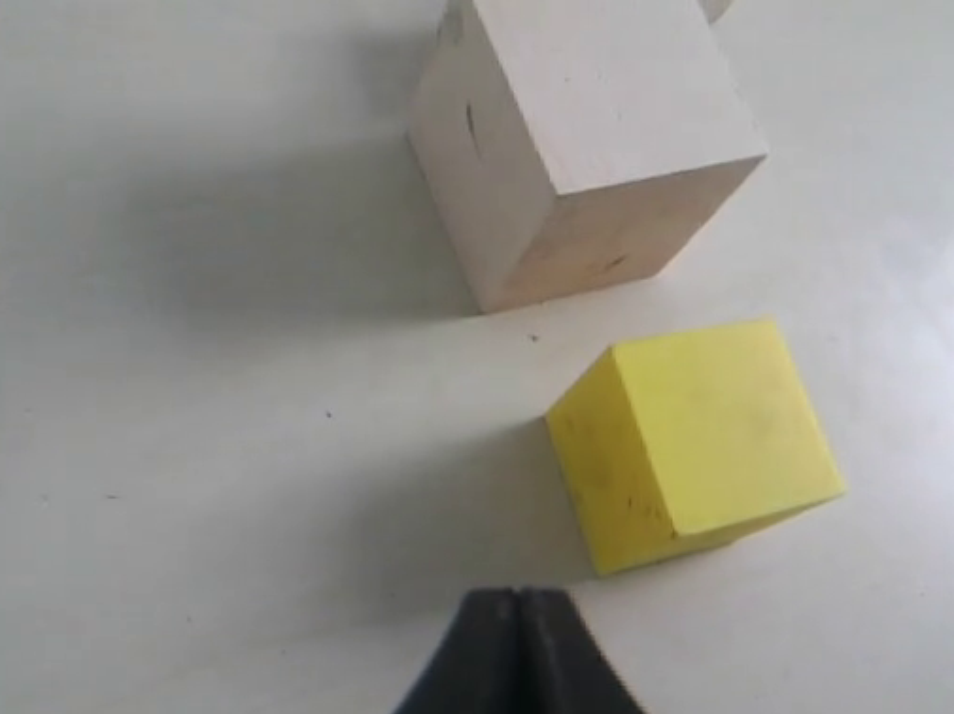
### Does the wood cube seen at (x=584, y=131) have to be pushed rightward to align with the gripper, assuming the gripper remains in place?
no

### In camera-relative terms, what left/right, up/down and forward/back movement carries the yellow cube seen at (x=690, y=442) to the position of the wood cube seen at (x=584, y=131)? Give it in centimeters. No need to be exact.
3 centimeters left, 9 centimeters up, 1 centimeter forward

